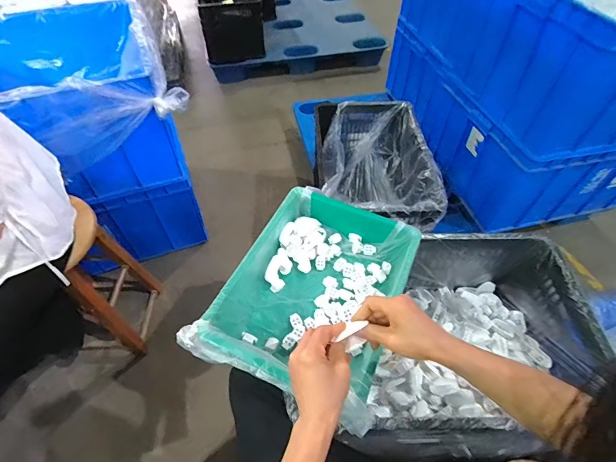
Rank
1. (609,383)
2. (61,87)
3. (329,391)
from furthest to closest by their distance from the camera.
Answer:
1. (61,87)
2. (609,383)
3. (329,391)

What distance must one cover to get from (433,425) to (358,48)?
234.1 centimetres

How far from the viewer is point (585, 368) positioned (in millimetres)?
624

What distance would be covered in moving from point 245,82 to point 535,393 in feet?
6.83

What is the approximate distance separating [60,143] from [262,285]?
71.2cm

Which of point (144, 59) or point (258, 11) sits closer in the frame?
point (144, 59)

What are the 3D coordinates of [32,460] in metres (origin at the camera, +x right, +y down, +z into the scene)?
(-0.806, 0.672, 1.020)

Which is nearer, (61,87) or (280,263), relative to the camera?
(280,263)

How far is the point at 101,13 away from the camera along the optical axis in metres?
1.16

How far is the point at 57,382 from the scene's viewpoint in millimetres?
1110

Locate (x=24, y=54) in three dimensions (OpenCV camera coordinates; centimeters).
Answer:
(-92.6, -57.8, 114.0)

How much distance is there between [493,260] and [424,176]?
387 millimetres

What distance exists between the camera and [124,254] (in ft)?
3.53

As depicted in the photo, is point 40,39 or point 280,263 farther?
point 40,39

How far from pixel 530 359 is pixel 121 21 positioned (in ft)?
5.05

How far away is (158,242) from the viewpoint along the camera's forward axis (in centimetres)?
134.7

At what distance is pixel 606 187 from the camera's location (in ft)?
4.18

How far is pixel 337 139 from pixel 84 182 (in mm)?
848

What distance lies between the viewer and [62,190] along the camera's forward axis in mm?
804

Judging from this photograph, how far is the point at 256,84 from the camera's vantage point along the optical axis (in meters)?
1.97

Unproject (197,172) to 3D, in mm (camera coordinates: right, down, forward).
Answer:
(-520, -277, 1644)

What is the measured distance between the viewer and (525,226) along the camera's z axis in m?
1.43

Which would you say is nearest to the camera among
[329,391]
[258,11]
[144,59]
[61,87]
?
[329,391]
